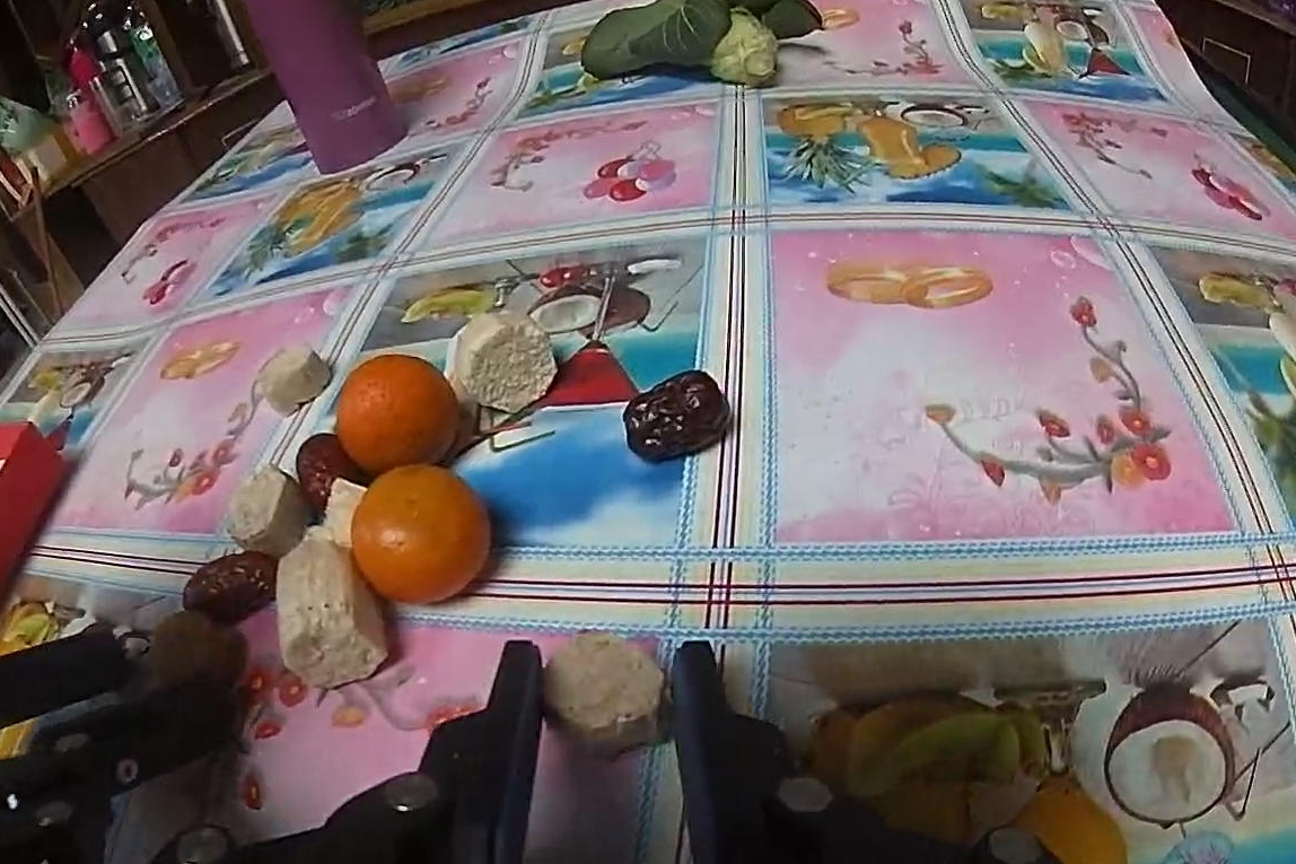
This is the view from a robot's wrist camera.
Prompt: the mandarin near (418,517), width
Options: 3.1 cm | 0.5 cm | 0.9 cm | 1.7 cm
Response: 3.1 cm

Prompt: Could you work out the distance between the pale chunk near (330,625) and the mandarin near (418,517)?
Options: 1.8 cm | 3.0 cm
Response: 3.0 cm

